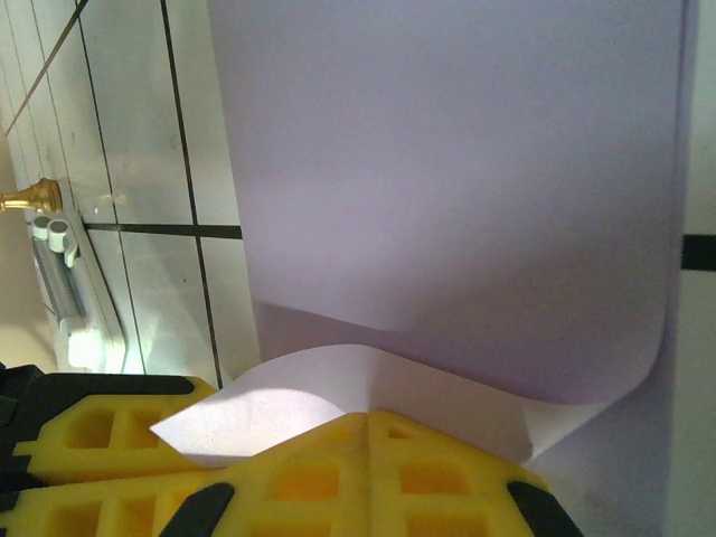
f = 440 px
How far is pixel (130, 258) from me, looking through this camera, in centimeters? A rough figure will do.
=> around 22 cm
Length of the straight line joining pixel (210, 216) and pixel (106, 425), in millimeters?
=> around 65 mm
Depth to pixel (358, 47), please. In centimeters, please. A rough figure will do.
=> around 8 cm
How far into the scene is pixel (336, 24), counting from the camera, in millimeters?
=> around 83 mm
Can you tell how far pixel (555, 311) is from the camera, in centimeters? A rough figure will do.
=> around 6 cm
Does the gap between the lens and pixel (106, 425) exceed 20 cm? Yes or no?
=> no
